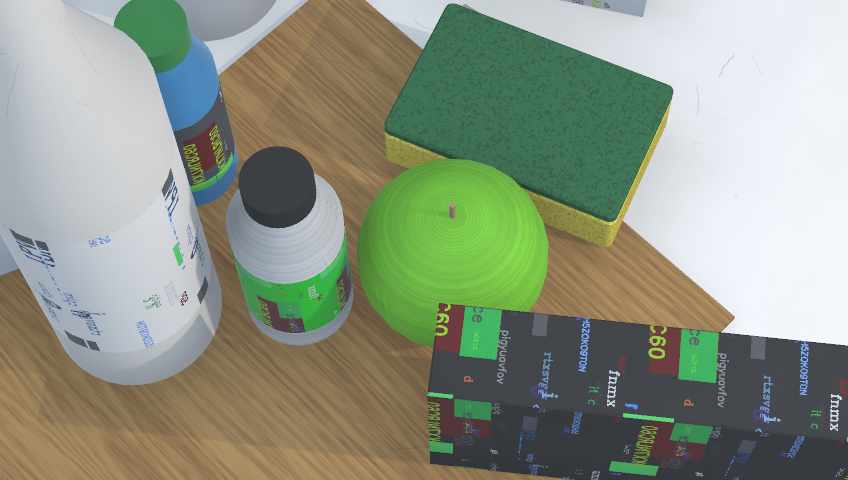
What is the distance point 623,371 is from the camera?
687 millimetres

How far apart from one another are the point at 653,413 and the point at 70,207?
0.235m

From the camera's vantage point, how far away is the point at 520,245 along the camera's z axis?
2.411ft

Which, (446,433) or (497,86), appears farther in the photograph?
(497,86)

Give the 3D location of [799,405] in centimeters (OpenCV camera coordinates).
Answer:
(14.5, 6.4, 68.0)

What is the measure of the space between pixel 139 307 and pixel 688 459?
0.231 metres

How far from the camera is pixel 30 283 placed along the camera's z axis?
2.323ft

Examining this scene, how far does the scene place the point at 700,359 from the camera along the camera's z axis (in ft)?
2.259

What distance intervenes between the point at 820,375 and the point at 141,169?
0.895 ft

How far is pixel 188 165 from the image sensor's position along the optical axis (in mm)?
782

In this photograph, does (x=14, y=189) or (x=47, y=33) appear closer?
(x=47, y=33)

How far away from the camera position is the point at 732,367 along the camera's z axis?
0.687 m

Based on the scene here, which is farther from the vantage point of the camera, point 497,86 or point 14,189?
point 497,86

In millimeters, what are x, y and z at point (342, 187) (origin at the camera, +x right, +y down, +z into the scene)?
(-38, -25, 822)

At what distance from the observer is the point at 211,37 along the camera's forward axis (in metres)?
0.856

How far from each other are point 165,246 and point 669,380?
0.203 metres

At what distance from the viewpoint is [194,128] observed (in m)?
0.757
